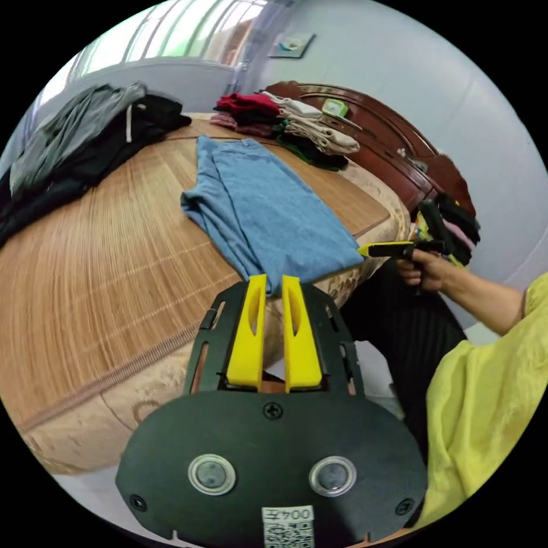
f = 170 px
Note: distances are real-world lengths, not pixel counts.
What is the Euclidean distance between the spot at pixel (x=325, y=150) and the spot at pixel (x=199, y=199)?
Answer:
908 mm
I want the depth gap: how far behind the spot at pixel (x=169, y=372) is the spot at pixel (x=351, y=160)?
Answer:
879 mm
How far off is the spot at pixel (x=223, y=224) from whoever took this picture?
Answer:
286 mm
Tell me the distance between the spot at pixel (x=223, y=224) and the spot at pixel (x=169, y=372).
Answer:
246 mm
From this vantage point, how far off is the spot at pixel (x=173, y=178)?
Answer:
368 mm
